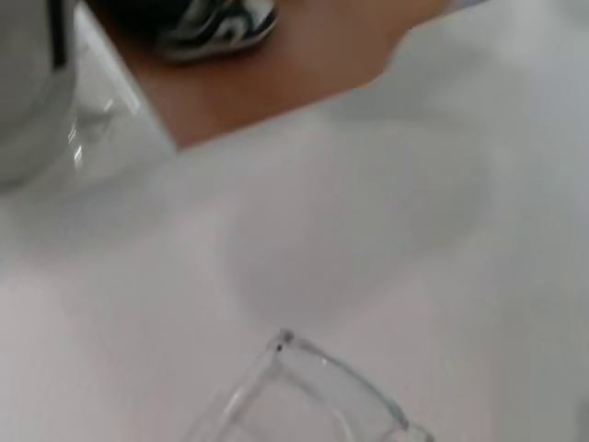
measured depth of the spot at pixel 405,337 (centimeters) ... 33
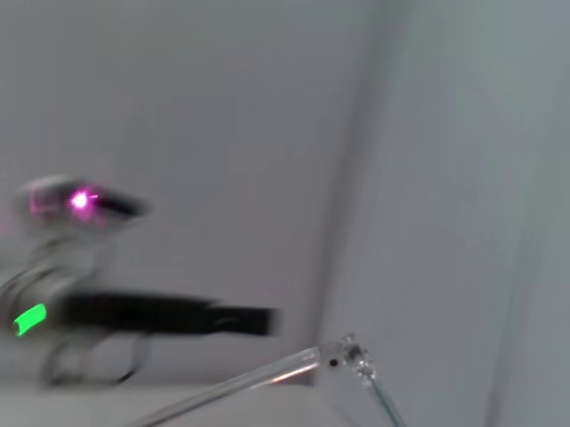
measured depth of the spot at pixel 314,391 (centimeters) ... 85
